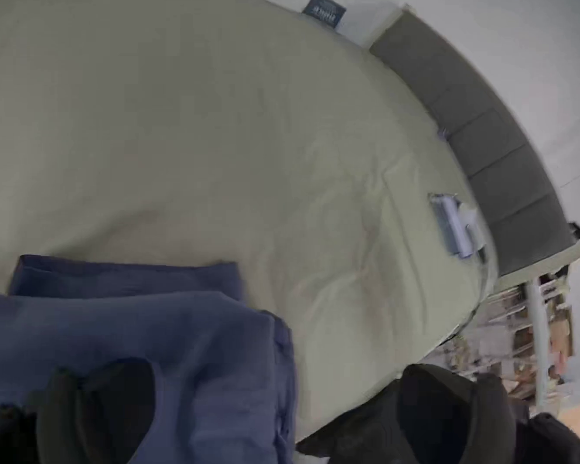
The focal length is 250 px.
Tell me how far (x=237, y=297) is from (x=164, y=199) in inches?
3.80

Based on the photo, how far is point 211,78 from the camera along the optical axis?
0.27 meters

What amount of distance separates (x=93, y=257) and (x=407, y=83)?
3.569ft

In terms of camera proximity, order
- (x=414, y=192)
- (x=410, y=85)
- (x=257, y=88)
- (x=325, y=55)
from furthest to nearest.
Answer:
1. (x=410, y=85)
2. (x=325, y=55)
3. (x=414, y=192)
4. (x=257, y=88)

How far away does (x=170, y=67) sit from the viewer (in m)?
0.24

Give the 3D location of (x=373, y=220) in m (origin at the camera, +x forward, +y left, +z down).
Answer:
(0.322, -0.113, -0.016)

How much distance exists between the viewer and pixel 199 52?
0.920 feet

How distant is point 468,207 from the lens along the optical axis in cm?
57.7

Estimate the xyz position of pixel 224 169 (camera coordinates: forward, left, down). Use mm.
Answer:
(221, 60, -59)

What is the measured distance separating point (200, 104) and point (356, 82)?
457 mm

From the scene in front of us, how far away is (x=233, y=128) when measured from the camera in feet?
0.81

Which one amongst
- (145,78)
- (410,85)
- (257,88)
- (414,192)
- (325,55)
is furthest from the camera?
(410,85)

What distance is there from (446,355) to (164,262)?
172.1 centimetres

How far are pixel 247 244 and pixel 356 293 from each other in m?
0.13

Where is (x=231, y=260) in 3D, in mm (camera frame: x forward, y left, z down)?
(190, 46, 22)

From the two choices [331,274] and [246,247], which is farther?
[331,274]

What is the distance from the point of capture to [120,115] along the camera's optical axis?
180 millimetres

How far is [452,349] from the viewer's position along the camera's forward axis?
1.27 meters

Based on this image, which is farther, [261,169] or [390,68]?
[390,68]

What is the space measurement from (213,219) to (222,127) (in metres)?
0.11

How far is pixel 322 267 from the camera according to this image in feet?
0.79

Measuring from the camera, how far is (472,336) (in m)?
1.22

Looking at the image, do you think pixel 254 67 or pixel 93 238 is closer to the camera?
pixel 93 238
